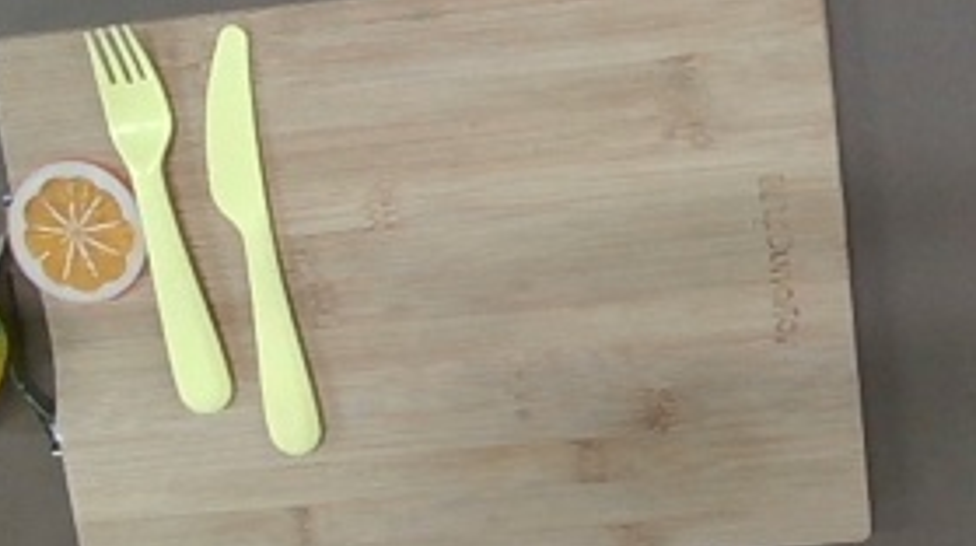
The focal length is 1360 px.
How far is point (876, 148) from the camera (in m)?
0.534
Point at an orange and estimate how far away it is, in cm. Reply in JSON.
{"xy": [75, 222], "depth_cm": 53.9}
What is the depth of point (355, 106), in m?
0.531
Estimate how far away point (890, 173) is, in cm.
53.5
